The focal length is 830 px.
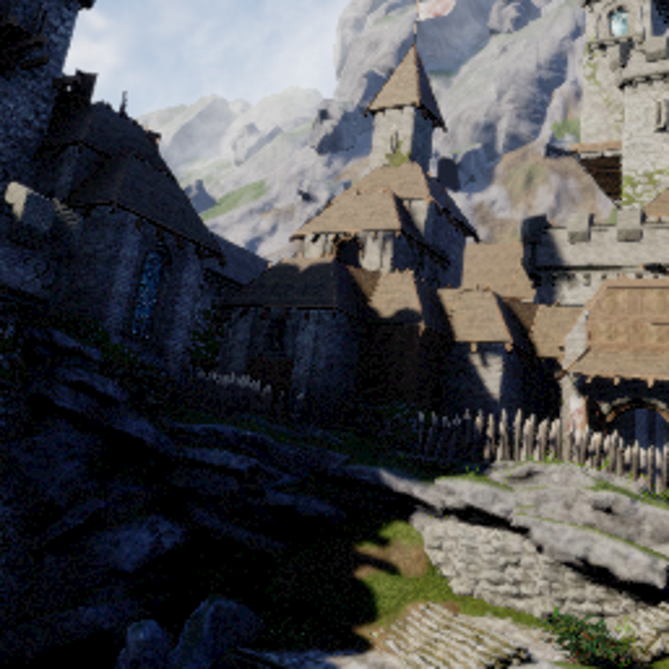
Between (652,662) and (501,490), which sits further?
(501,490)

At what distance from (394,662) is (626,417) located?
78.1ft

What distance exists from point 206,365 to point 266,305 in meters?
15.9

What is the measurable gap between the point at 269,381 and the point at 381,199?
14141 mm

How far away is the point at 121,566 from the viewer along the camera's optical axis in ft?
95.2

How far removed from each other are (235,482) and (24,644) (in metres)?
8.80

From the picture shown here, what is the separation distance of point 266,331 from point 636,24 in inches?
1717

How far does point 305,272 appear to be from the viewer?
43.0 metres

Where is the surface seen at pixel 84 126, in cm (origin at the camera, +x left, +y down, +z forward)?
(1119, -931, 3511)

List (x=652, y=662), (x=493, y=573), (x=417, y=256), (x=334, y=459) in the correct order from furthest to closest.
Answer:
(x=417, y=256) > (x=334, y=459) > (x=493, y=573) > (x=652, y=662)

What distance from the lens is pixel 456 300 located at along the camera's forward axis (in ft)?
148

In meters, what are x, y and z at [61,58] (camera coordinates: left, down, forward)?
(12.85, -12.96, 36.30)

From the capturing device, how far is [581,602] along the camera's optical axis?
99.6 ft

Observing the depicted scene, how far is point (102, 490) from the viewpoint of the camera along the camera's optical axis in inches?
1193

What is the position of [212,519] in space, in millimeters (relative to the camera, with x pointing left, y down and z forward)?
(4636, 6482, 31396)

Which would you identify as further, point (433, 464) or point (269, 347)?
point (269, 347)

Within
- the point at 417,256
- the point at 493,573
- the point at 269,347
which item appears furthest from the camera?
the point at 417,256

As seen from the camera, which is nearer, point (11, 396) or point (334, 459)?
point (11, 396)

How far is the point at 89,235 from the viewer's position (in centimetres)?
3270

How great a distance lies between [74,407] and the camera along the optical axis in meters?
29.5

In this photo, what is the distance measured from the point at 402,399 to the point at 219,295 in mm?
20314

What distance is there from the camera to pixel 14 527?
1126 inches

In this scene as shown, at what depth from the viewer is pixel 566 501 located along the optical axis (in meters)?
31.5
